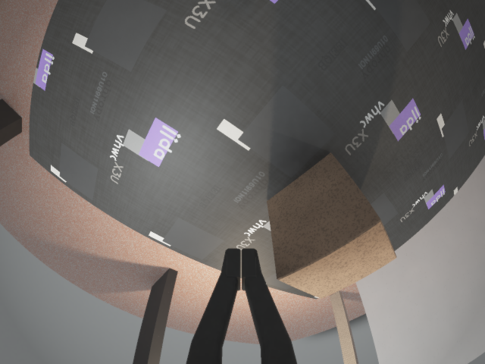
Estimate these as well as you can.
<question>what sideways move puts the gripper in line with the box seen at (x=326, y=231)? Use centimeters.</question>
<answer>right 5.2 cm</answer>
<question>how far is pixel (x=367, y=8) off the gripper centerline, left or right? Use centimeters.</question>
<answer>right 9.4 cm</answer>
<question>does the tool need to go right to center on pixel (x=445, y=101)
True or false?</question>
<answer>true</answer>
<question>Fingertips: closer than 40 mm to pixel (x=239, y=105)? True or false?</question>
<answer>false</answer>
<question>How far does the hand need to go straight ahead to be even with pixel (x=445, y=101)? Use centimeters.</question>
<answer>6.3 cm</answer>
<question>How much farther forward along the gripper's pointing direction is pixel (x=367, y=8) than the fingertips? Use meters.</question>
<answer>0.065 m</answer>
